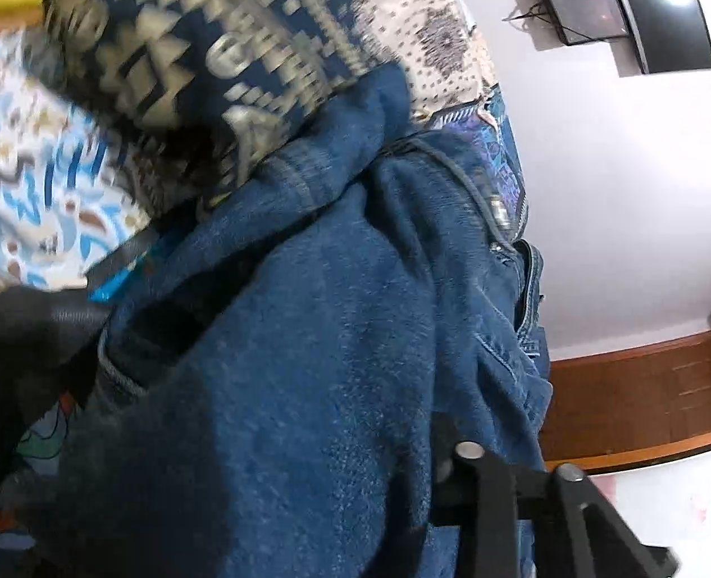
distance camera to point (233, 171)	107 mm
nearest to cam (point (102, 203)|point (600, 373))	point (102, 203)
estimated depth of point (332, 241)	104 mm
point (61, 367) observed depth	65 mm
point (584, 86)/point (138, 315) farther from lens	point (584, 86)
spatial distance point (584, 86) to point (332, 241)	1493 mm
